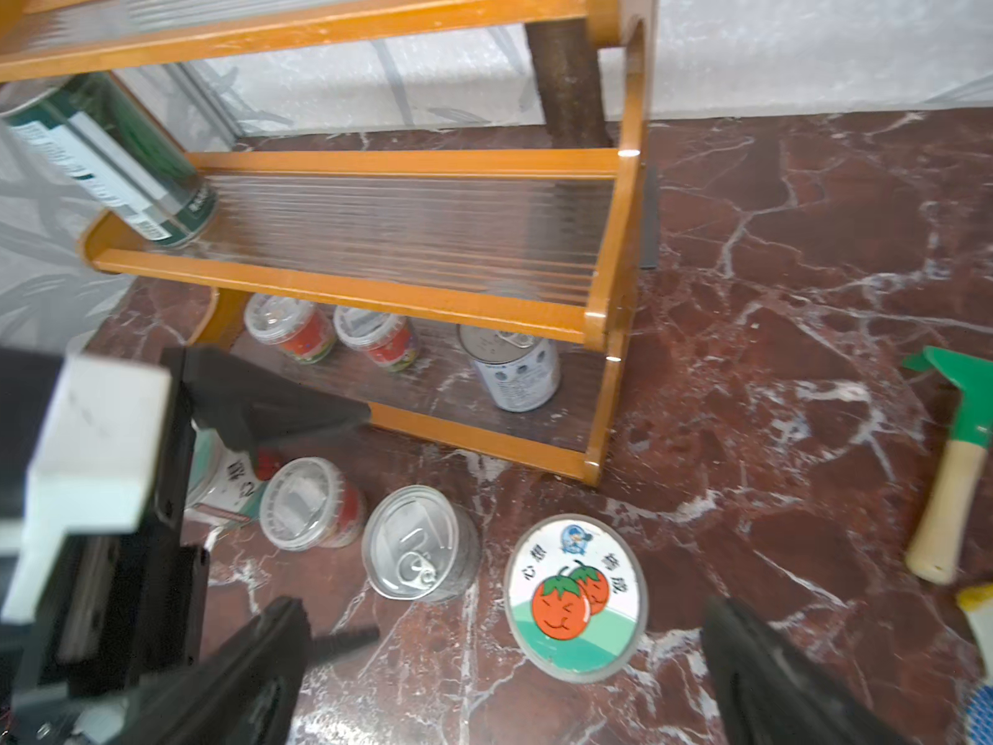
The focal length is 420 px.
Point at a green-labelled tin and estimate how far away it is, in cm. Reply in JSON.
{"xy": [80, 120], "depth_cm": 29.9}
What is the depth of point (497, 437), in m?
0.369
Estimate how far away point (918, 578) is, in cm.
27.8
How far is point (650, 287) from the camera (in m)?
0.427
